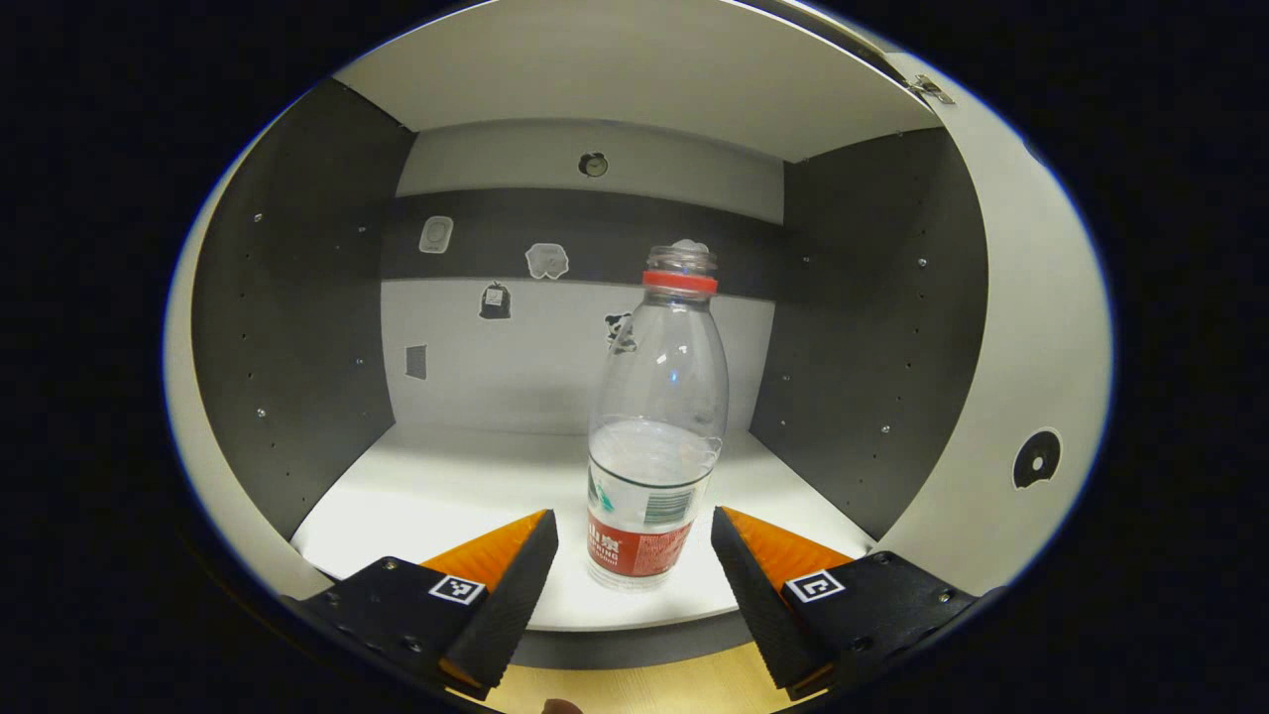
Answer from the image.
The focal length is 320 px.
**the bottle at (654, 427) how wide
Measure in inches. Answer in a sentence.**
The bottle at (654, 427) measures 2.3 in across.

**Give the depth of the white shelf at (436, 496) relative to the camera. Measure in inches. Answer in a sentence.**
The white shelf at (436, 496) has a depth from the camera of 8.8 in.

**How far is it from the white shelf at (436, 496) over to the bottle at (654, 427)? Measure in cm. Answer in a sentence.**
The real-world distance between the white shelf at (436, 496) and the bottle at (654, 427) is approximately 23.8 cm.

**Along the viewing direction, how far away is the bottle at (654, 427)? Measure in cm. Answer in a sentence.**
The camera sees the bottle at (654, 427) at a depth of 11.9 cm.

